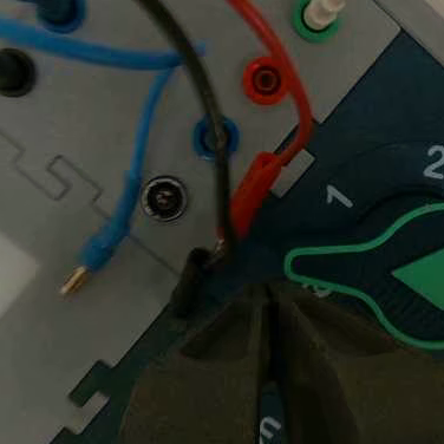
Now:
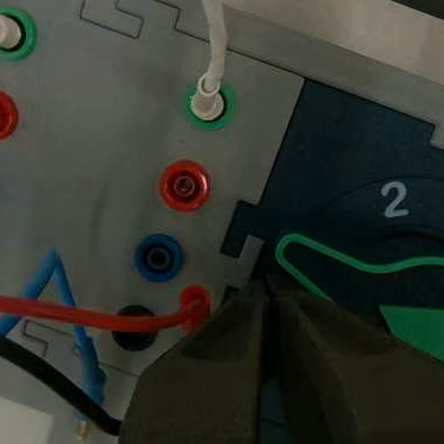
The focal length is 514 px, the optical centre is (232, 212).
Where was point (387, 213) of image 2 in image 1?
[426, 172]
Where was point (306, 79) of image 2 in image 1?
[401, 29]
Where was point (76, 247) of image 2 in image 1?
[139, 101]
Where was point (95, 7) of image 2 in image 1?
out of view
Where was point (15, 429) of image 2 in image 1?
out of view
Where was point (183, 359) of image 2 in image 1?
on the gripper
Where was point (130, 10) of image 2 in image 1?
out of view
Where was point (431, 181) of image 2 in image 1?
out of view
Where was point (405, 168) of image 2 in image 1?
out of view
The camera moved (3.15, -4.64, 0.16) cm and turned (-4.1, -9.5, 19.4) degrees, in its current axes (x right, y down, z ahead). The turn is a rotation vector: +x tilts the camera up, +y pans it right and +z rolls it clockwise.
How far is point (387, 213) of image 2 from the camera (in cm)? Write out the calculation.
Match in image 1: (426, 172)
Lens distortion: small
With the camera's turn undone = (426, 172) rotated by (4.1, 9.5, -19.4) degrees = (499, 47)
Disparity in y = 47 - 213 = -166 px
Pixels from centre = 47 - 212 = -165 px
Depth = (focal length × move down - pixels from centre × move ahead) / disparity = (514 × (-4.64) - (-165) × 0.16) / (-166) = (-2384.96 - (-26.4)) / (-166) = -2358.56 / (-166) = 14.2 cm
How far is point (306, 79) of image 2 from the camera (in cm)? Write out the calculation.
Match in image 1: (401, 29)
Lens distortion: small
With the camera's turn undone = (401, 29) rotated by (4.1, 9.5, -19.4) degrees = (421, -92)
Disparity in y = -92 - 79 = -171 px
Pixels from centre = -92 - 212 = -304 px
Depth = (focal length × move down - pixels from centre × move ahead) / disparity = (514 × (-4.64) - (-304) × 0.16) / (-171) = (-2384.96 - (-48.64)) / (-171) = -2336.32 / (-171) = 13.7 cm
